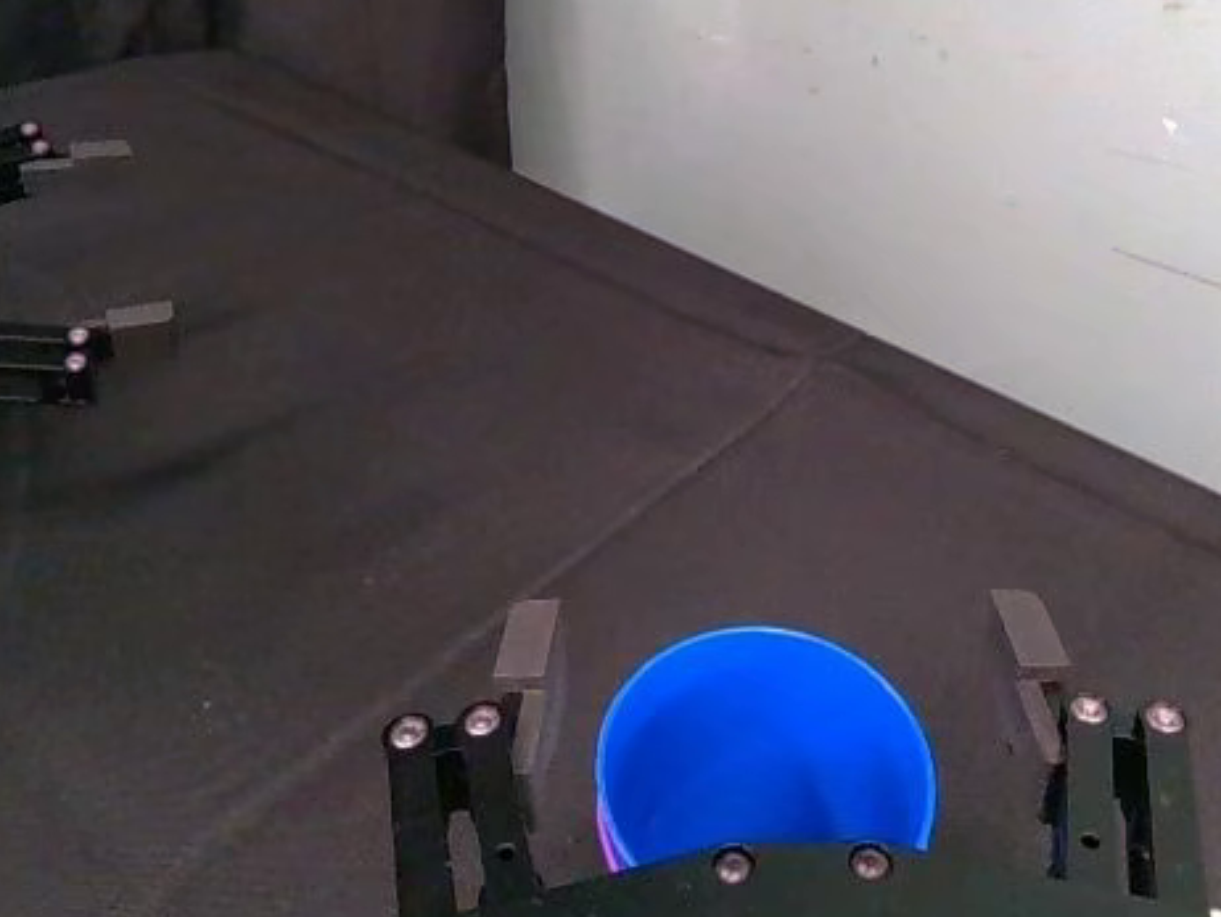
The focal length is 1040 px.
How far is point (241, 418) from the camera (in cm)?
41.5
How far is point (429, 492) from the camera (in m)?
0.384
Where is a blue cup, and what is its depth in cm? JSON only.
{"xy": [754, 735], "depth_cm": 23.2}
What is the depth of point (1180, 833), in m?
0.136
